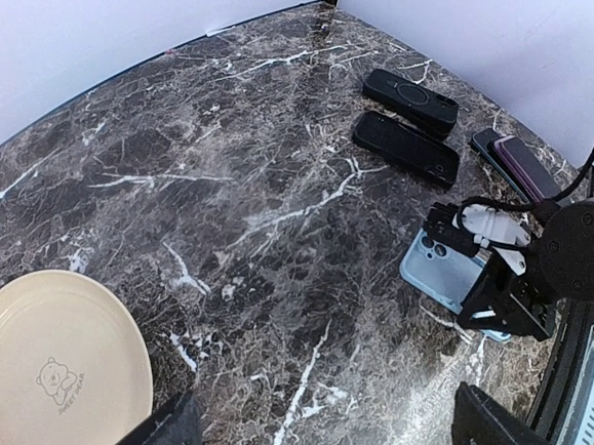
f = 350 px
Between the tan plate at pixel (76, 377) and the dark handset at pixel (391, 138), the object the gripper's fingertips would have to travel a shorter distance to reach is the tan plate.
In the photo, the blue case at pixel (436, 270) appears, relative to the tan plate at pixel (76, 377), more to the right.
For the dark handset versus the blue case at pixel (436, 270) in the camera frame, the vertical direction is up.
